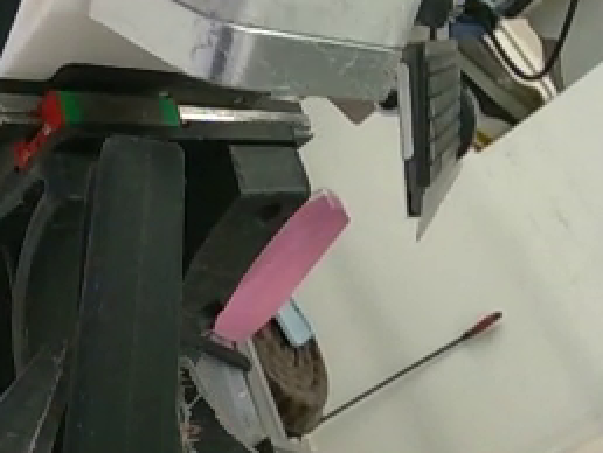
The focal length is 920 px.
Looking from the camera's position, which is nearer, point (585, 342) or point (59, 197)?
point (59, 197)

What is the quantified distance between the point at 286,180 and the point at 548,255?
2.327 meters

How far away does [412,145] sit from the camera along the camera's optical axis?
79.0cm

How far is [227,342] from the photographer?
1.068m

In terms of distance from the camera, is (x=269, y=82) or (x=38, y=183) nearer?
(x=269, y=82)

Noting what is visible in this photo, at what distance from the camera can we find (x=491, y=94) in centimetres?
261.7

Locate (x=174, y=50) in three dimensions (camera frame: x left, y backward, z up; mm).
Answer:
(19, -139, 27)

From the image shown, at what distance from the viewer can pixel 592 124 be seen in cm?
249.1

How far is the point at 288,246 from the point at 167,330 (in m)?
0.931

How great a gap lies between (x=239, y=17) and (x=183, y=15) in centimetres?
1.1

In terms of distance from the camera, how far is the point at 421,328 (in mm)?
2575

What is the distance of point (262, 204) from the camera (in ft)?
0.644

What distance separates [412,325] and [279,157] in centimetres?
242.6

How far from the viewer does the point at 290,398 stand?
138.7cm

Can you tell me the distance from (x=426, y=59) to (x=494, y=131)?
1933 millimetres

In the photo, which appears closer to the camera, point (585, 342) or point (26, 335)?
point (26, 335)

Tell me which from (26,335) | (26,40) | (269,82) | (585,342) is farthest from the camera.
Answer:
(585,342)

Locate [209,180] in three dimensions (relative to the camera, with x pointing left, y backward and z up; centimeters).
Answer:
(2.0, -19.4, 1.0)

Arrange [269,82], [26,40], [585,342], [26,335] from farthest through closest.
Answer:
[585,342], [26,335], [26,40], [269,82]

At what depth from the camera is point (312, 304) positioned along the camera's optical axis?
9.198 feet

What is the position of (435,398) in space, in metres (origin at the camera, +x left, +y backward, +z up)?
(-0.346, -2.488, -0.453)

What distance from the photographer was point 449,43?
95.3 centimetres

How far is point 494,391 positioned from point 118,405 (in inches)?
94.30
